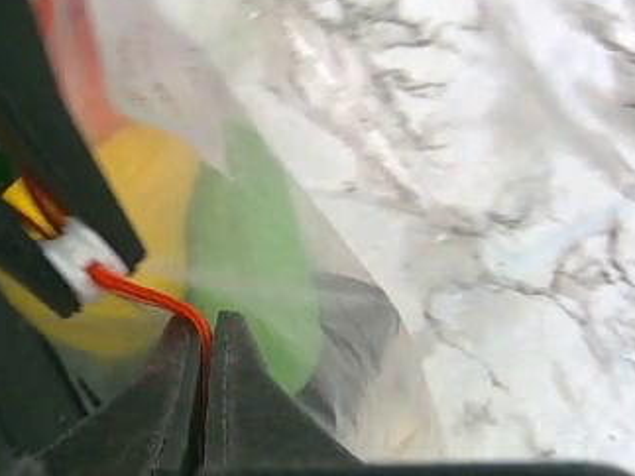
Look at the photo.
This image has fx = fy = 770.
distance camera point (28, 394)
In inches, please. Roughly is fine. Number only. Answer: 16
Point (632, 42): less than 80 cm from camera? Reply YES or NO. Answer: YES.
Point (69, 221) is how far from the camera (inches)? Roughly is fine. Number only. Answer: 5
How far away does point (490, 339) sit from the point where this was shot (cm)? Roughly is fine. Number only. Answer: 38
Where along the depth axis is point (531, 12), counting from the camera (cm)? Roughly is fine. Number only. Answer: 40
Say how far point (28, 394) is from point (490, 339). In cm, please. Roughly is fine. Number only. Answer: 24
